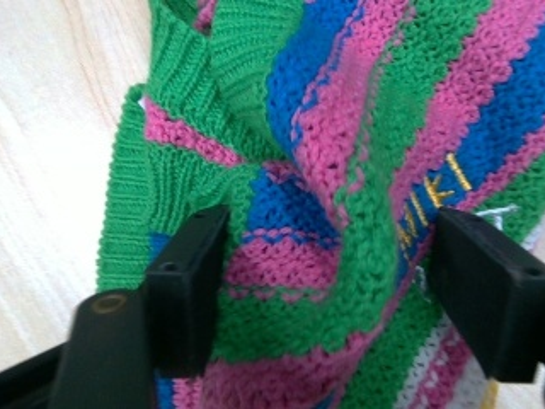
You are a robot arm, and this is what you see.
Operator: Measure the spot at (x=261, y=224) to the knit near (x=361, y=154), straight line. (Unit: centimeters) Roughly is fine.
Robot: 3
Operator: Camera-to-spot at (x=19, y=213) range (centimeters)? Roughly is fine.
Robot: 13
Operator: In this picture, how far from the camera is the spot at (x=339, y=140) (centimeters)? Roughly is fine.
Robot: 7
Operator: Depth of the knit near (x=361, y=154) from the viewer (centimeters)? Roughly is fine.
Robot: 7
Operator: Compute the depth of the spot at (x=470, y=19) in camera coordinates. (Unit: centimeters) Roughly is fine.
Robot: 9
